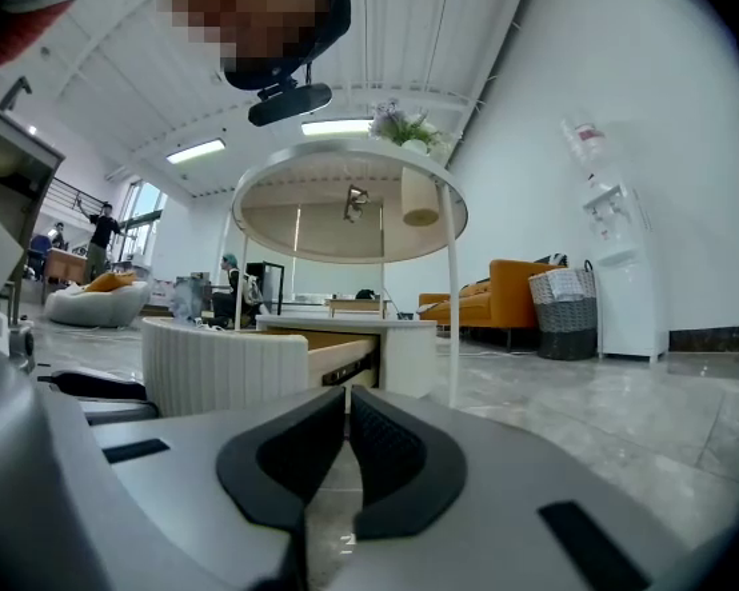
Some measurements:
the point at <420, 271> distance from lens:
3.630m
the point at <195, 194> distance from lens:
3.397m
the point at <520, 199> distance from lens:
1.538m
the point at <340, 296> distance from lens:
3.720m
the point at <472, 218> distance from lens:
2.431m
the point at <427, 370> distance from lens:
0.421m
